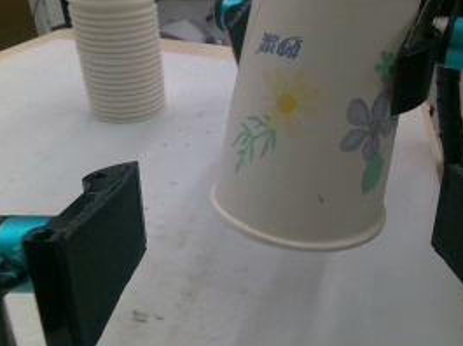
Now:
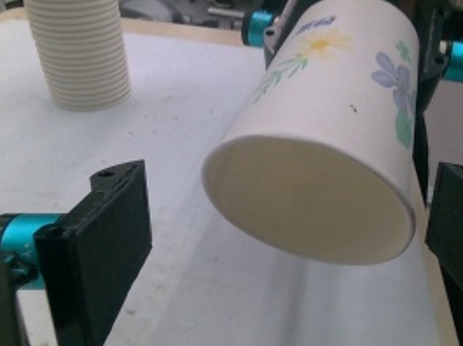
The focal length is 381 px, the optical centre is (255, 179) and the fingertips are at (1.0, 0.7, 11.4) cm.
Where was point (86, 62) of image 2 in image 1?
[125, 76]
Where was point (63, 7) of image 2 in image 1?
[107, 24]
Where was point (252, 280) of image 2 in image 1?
[281, 292]
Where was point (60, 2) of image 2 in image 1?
[104, 19]
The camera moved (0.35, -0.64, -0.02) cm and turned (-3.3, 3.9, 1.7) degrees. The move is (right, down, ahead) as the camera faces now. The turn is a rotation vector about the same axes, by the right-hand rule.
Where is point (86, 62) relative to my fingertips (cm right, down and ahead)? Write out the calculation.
Match in image 1: (125, 76)
Lens distortion: small
Corrected for the turn = (125, 76) rotated by (3.3, -3.9, -1.7) degrees = (89, 53)
Parallax in y = 53 - 62 = -9 px, too small to triangulate
Estimated depth ≈ 31.2 cm
Right of the camera ≈ -14.0 cm
Down from the camera ≈ -9.7 cm
Offset = (right, down, depth) - fingertips = (-14.0, -9.7, 31.2) - (1.0, 0.7, 11.4) = (-15.0, -10.4, 19.8) cm
If I closed now, would that point be between the fingertips? no
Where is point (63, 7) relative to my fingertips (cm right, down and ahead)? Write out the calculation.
Match in image 1: (107, 24)
Lens distortion: small
Corrected for the turn = (107, 24) rotated by (3.3, -3.9, -1.7) degrees = (67, -2)
Parallax in y = -2 - 7 = -9 px, too small to triangulate
Estimated depth ≈ 28.5 cm
Right of the camera ≈ -14.5 cm
Down from the camera ≈ -13.0 cm
Offset = (right, down, depth) - fingertips = (-14.5, -13.0, 28.5) - (1.0, 0.7, 11.4) = (-15.5, -13.7, 17.1) cm
If I closed now, would that point be between the fingertips? no
